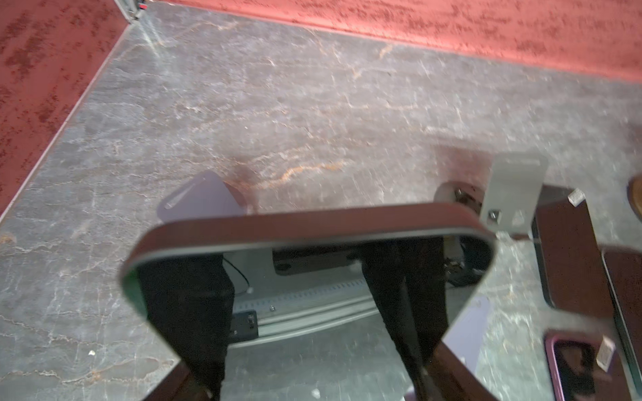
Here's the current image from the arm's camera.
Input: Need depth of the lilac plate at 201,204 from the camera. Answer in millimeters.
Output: 212 mm
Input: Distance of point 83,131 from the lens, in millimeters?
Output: 300 mm
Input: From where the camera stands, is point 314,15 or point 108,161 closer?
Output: Point 108,161
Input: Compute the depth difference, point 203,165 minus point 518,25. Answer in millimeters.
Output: -86 mm
